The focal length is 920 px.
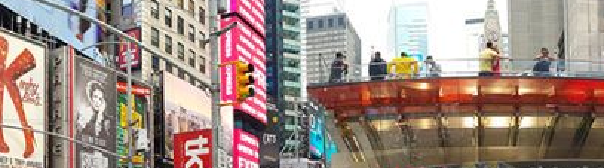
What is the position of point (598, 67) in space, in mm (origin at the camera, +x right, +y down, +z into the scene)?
(9770, -539, 29899)

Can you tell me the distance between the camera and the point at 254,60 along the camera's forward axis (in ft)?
242

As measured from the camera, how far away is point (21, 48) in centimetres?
5025

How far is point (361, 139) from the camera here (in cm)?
3159

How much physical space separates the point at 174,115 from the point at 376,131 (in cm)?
3510

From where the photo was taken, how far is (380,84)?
2980 centimetres

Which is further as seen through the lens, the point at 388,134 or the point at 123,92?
the point at 123,92

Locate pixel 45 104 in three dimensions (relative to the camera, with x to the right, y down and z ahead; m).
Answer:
(-13.96, 1.15, 51.33)

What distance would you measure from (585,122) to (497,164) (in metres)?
3.55

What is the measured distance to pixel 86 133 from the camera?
177 ft

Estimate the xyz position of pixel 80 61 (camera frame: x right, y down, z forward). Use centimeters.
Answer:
(-1281, -128, 5463)

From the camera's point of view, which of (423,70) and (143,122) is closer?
(423,70)

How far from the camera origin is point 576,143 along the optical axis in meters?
31.3

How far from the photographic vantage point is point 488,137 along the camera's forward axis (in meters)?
31.1

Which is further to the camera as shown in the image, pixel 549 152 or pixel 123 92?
pixel 123 92

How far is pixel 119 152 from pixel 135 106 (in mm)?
4299

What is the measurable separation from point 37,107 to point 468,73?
28887mm

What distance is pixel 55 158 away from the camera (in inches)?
2040

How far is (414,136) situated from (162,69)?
42.1 meters

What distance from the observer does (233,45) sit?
6710cm

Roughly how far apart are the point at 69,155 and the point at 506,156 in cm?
2866
